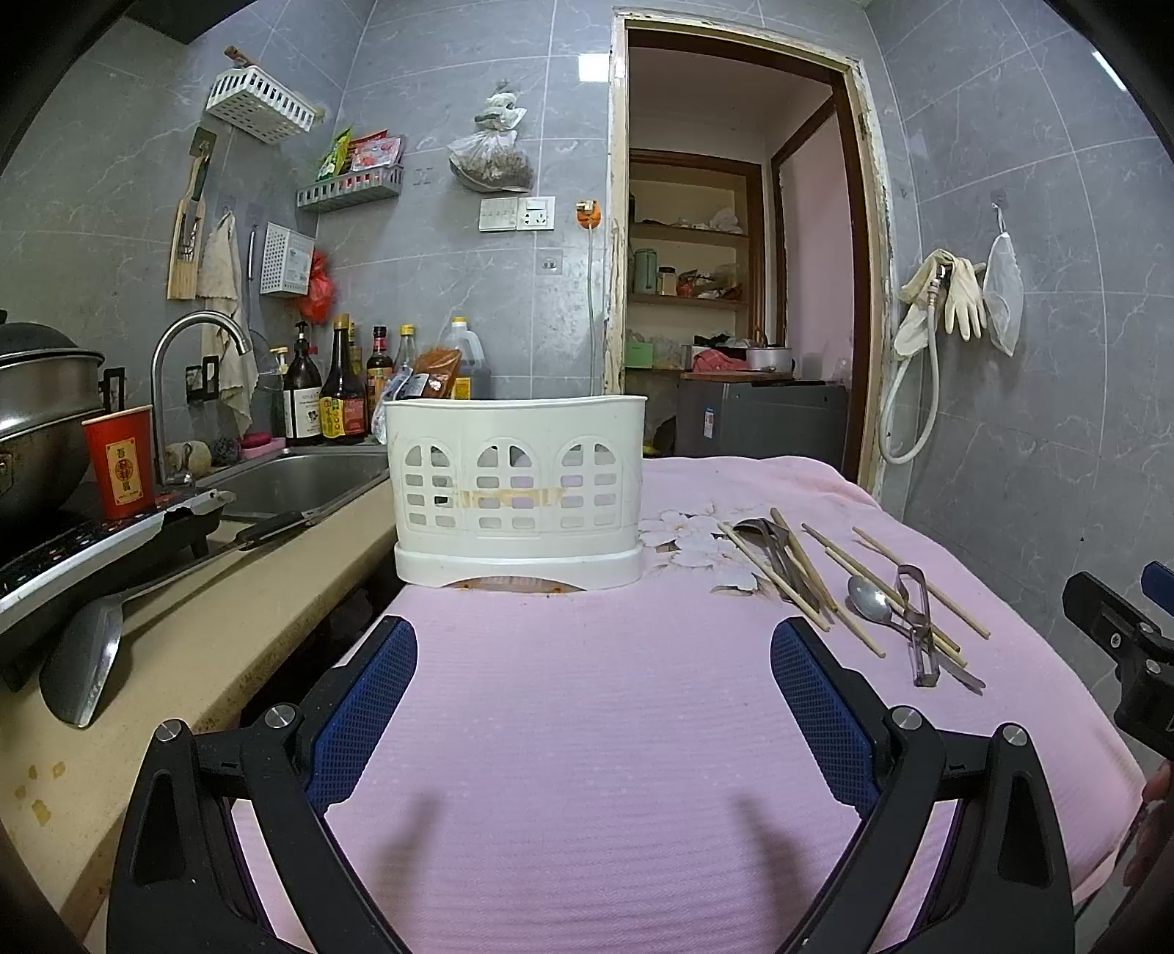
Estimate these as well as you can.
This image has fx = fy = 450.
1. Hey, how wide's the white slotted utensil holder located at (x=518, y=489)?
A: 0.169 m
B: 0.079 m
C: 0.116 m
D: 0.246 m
C
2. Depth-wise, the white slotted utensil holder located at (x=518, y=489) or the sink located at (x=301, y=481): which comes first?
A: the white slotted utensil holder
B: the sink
A
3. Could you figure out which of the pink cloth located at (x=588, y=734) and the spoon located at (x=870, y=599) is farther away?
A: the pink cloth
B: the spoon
B
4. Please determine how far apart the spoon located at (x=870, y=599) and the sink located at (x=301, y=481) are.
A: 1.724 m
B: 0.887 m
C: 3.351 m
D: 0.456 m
B
